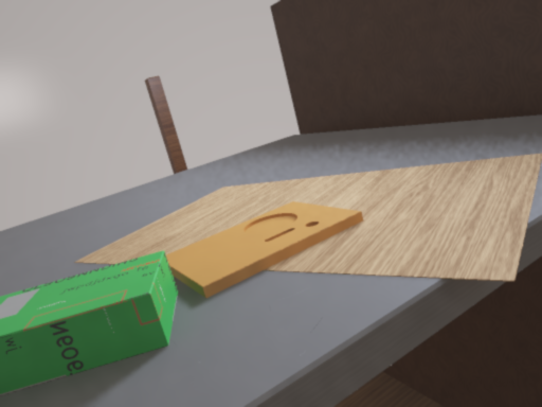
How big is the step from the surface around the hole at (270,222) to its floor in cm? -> 0.4 centimeters
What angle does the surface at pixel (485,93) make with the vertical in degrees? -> 0°
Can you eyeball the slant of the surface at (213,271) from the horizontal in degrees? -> 0°
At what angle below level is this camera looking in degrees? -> 14°
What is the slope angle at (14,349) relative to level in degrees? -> 90°
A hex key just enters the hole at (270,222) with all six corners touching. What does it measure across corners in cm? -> 5.2 centimeters
